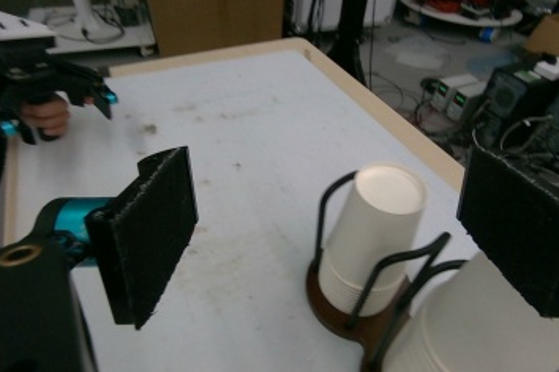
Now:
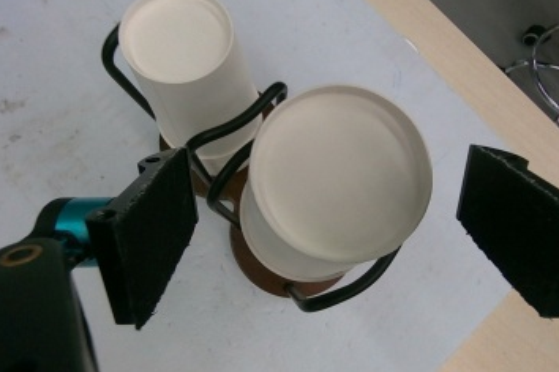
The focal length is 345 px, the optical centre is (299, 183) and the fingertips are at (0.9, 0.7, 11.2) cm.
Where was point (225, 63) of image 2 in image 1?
[417, 213]
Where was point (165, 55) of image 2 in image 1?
[382, 194]
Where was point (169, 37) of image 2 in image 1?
[385, 185]
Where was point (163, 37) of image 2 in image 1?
[381, 184]
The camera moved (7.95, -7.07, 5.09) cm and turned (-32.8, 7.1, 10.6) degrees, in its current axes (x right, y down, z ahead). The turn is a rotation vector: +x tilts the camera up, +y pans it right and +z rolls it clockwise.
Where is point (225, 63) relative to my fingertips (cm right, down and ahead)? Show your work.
Match in image 1: (417, 213)
Lens distortion: small
Corrected for the turn = (417, 213) rotated by (32.8, -7.1, -10.6) degrees = (367, -18)
Disparity in x = 367 − 225 = 142 px
Pixels from centre = 367 − 299 = 68 px
Depth = (focal length × move right − pixels from centre × move ahead) / disparity = (345 × 7.95 − 68 × 5.09) / 142 = (2742.75 − 346.12) / 142 = 2396.63 / 142 = 16.9 cm
Right of the camera = (x − centre x) × depth / focal length = (225 − 299) × 16.9 / 345 = -3.6 cm
Down from the camera = (y − centre y) × depth / focal length = (63 − 183) × 16.9 / 345 = -5.9 cm
From the fingertips = (right, down, depth) − fingertips = (-3.6, -5.9, 16.9) − (0.9, 0.7, 11.2) = (-4.5, -6.6, 5.7) cm
Between the fingers? no
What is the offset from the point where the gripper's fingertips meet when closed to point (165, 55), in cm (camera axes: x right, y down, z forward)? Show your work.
Match in image 1: (382, 194)
Lens distortion: small
Corrected for the turn = (382, 194) rotated by (32.8, -7.1, -10.6) degrees = (328, -36)
Disparity in x = 328 − 165 = 163 px
Pixels from centre = 328 − 299 = 29 px
Depth = (focal length × move right − pixels from centre × move ahead) / disparity = (345 × 7.95 − 29 × 5.09) / 163 = (2742.75 − 147.61) / 163 = 2595.14 / 163 = 15.9 cm
Right of the camera ≈ -6.3 cm
Down from the camera ≈ -6.0 cm
From the fingertips = (right, down, depth) − fingertips = (-6.3, -6.0, 15.9) − (0.9, 0.7, 11.2) = (-7.2, -6.7, 4.7) cm
Between the fingers? no
